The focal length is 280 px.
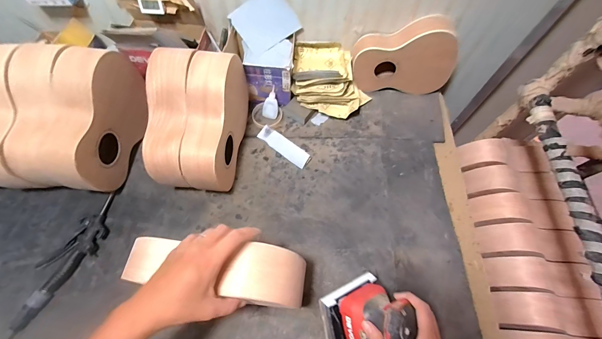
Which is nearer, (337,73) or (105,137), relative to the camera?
(105,137)

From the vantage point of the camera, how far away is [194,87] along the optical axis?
56.2 centimetres

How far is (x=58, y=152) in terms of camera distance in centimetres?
52.4

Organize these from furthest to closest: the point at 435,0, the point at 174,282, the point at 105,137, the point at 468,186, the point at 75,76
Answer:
the point at 468,186, the point at 435,0, the point at 105,137, the point at 75,76, the point at 174,282

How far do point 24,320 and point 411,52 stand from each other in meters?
1.016

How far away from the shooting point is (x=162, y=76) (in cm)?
55.9

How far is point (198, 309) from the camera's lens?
346mm

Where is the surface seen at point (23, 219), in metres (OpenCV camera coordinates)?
(-0.612, 0.111, 0.634)

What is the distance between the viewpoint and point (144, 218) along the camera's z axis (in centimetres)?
65.9

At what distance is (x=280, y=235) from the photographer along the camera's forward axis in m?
0.653

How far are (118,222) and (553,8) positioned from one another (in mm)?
1128

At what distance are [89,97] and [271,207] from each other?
427 millimetres

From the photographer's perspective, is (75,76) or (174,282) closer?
(174,282)

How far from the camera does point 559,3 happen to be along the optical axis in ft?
2.142

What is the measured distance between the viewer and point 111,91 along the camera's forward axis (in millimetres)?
620

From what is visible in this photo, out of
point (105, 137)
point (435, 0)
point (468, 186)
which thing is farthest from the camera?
point (468, 186)

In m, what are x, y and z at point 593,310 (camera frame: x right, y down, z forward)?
(0.625, 0.301, 0.601)

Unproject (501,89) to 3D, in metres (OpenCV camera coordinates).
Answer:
(0.686, -0.274, 0.964)

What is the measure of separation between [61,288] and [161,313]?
41.4 cm

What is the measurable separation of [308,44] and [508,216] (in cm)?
67.4

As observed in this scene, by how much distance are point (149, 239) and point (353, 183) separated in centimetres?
45.5

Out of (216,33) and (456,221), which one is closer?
(456,221)

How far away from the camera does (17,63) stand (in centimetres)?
55.2
